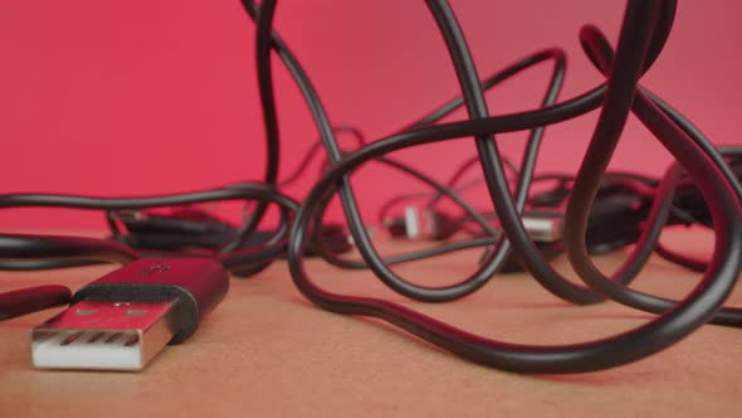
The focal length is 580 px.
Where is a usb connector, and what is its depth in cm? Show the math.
Position in the image: (130, 316)
Endpoints: (32, 356), (225, 273)
Size in the image = sqrt((225 - 32)**2 + (356 - 273)**2) = 210 px
Real size ~ 2.6 cm
Distance = focal length * real size / size in the image = 580 * 2.6 / 210 = 7.2 cm
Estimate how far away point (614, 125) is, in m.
0.061
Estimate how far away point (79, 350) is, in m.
0.065
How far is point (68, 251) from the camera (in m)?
0.077
